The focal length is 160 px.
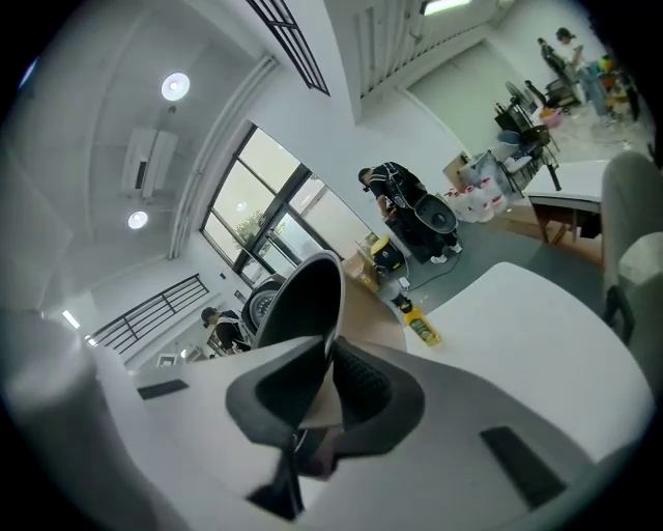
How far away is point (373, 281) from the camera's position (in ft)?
8.546

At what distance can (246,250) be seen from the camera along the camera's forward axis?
3.941m

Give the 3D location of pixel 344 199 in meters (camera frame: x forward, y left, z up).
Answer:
(2.906, -0.238, 1.207)

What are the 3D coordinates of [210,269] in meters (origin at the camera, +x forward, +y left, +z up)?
(4.228, 3.854, -0.234)

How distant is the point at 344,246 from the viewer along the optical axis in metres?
3.426

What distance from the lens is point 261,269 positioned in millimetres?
4105

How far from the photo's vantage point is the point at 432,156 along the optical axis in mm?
2180

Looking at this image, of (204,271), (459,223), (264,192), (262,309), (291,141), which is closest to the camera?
(262,309)

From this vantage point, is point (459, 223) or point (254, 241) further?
point (254, 241)

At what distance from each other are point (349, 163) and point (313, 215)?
131.4 centimetres

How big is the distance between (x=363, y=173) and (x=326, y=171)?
1.296 m

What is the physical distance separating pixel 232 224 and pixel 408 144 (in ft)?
15.006

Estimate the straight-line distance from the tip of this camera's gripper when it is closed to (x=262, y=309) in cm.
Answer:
43.6

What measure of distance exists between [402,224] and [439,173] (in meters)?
1.506

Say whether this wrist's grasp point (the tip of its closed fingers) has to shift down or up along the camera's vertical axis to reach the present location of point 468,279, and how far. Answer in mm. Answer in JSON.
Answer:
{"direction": "down", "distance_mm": 120}

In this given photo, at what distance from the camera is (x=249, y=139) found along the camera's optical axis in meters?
2.973

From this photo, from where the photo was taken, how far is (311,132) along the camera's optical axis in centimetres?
249.2

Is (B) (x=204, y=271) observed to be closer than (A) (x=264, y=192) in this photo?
No

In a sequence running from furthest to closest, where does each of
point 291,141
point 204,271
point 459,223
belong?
1. point 204,271
2. point 291,141
3. point 459,223

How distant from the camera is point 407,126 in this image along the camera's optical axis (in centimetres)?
208.9

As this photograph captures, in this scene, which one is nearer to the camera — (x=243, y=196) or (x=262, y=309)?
(x=262, y=309)

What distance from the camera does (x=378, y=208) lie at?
9.166 ft

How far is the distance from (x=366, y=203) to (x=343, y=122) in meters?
1.602

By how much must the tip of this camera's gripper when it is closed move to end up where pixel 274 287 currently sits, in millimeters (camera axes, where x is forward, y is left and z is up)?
(308, 154, -19)

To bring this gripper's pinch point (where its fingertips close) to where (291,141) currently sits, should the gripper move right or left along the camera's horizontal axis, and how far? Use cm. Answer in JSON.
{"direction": "left", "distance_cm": 81.3}

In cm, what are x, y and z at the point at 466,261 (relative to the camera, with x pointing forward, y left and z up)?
(140.1, -147.4, -0.1)

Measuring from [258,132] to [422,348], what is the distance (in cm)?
463.5
